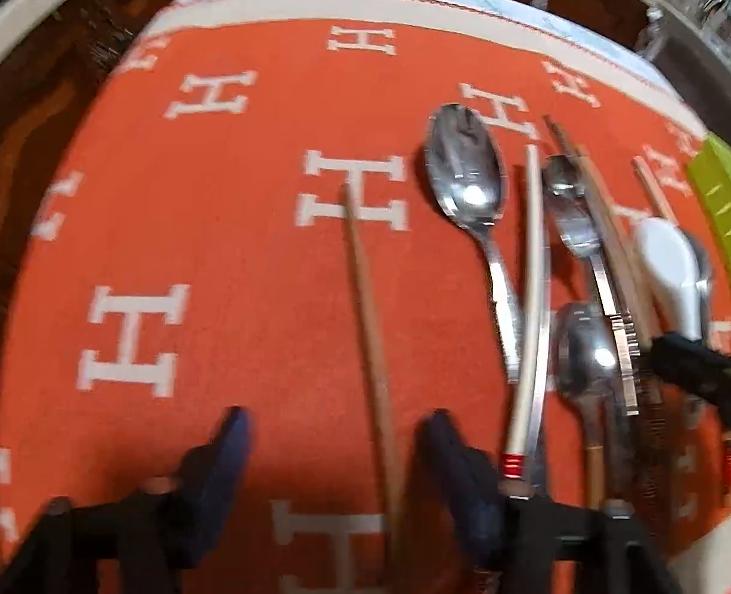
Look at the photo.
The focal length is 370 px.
Along the viewing direction, how far away is the surface at (53, 458) in cm?
about 9.7 centimetres
Is the surface at (636, 331) or is the surface at (608, 451) the farther one from the camera?
the surface at (636, 331)
What depth does the camera see the surface at (649, 325) at in cm?
about 14.7 centimetres
What depth does the camera see the surface at (192, 128) at in cm?
about 16.7 centimetres
How long would a straight line from the surface at (53, 458) to the surface at (649, 325) be in cm?
about 28.2 centimetres
In this picture, how far from the camera is the surface at (407, 565) in cm?
about 10.2 centimetres
If I'm looking through this camera, how far away is the surface at (620, 373) in cm?
about 13.6 centimetres
